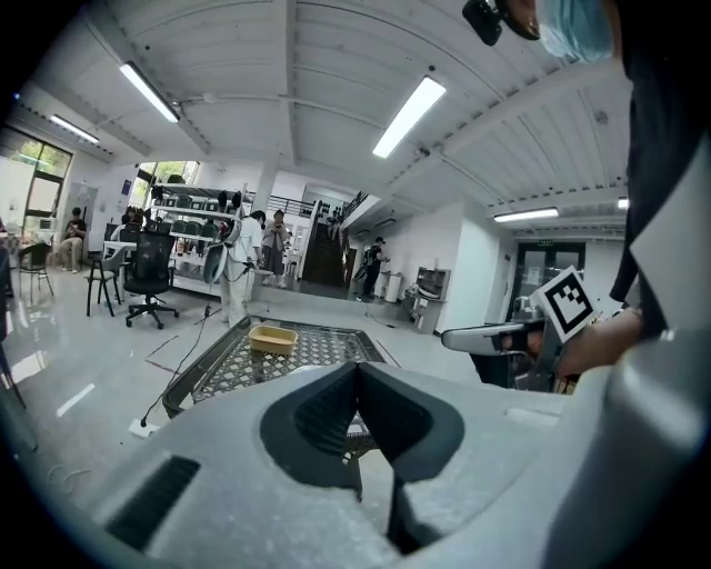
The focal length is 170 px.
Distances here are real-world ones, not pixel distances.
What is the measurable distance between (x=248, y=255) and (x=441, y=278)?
327.8 cm

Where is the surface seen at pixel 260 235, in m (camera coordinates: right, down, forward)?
(-1.142, -0.536, 1.833)

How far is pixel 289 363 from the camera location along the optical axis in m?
0.502

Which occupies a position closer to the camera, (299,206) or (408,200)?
(408,200)

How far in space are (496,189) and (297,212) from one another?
27.207 feet

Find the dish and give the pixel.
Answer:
(273,338)

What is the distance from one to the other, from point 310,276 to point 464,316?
4.695 meters

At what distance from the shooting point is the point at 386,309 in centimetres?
372.8

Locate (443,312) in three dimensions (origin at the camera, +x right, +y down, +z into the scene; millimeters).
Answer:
(1744, 661, 3038)

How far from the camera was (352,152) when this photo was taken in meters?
2.463

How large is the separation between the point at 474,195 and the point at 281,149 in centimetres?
387.2

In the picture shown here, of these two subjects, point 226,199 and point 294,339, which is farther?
point 226,199

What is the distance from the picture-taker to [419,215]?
434.2cm

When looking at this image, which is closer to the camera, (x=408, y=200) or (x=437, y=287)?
(x=437, y=287)

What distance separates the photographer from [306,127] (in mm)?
1927

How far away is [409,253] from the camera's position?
4.466 metres

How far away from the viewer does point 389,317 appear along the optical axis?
12.274 feet

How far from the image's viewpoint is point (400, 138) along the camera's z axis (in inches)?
58.05
